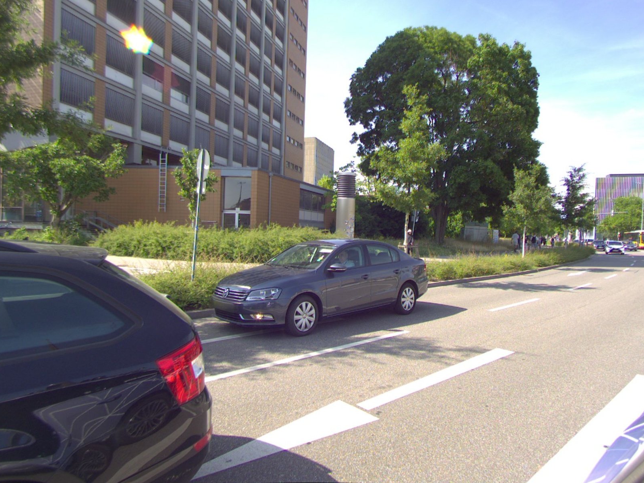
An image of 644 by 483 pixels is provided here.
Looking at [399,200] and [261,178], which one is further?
[261,178]

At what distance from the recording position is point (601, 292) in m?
11.7

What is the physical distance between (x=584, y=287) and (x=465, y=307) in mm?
6879

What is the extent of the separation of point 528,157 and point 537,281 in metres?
19.9

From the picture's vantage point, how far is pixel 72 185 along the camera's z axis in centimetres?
2128

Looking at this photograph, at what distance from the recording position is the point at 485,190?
3531cm

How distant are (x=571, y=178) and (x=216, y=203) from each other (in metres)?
25.8

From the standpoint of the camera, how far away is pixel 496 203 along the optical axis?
35.2m

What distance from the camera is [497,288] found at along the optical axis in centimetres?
1233

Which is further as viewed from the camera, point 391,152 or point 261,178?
point 261,178

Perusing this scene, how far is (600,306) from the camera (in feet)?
30.6

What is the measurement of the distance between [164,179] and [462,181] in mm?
20849

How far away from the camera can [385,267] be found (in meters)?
7.43

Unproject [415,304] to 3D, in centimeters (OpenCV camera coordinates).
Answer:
(206, 135, 890)

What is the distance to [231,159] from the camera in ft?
143

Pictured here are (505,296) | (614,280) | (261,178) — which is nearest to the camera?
(505,296)

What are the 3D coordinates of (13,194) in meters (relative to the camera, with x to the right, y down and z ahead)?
(-16.51, -2.45, 20.98)

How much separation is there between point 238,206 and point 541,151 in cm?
2320

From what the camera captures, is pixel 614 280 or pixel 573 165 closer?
pixel 614 280

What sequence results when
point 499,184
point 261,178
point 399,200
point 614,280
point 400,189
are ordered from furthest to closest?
point 499,184
point 261,178
point 614,280
point 400,189
point 399,200

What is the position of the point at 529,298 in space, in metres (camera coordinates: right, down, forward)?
(5.32, 1.41, 10.42)

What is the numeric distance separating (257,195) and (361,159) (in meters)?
24.2

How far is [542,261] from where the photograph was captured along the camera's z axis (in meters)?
22.3
